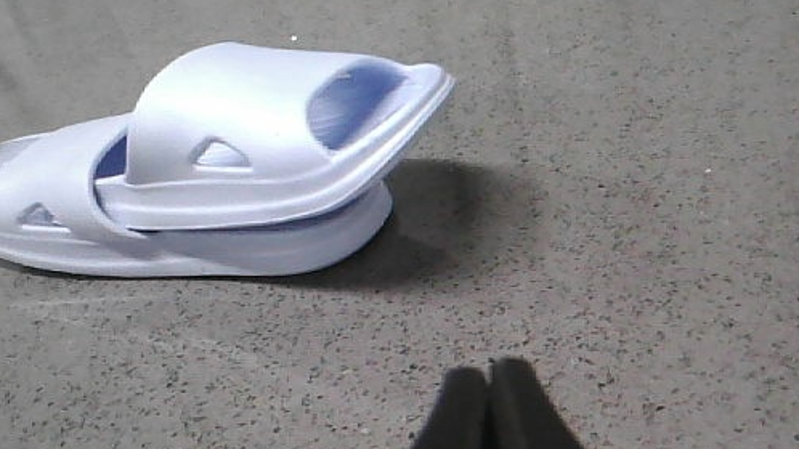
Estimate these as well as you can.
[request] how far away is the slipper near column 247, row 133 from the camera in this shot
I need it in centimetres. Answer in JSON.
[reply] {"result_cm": 31.5}
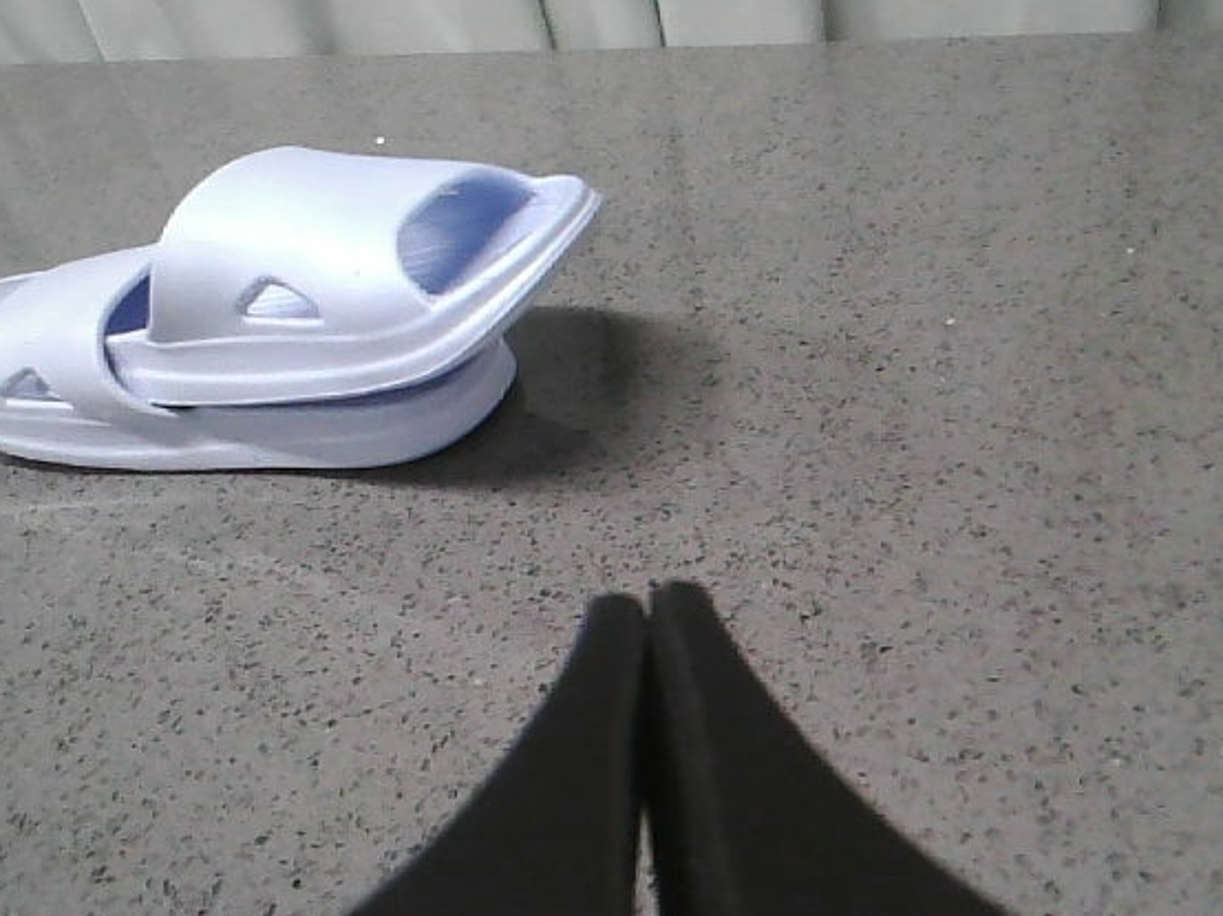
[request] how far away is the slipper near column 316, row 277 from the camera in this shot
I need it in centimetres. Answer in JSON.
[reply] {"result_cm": 31.5}
